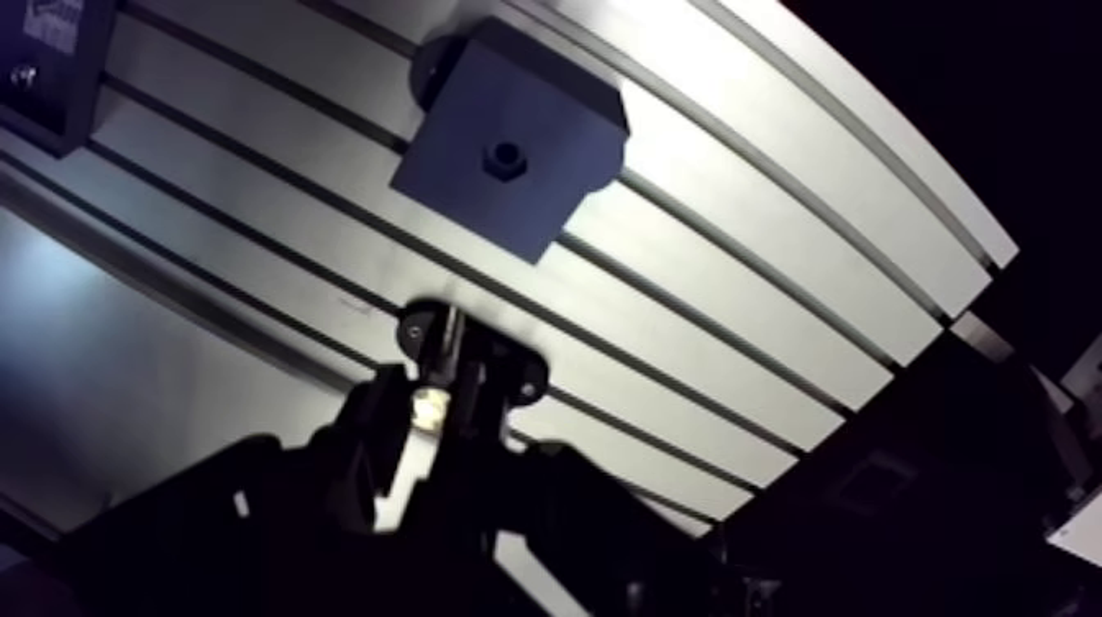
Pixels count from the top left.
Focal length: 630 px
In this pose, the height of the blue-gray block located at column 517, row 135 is 7.1 centimeters.
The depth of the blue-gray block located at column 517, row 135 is 24.3 centimeters.
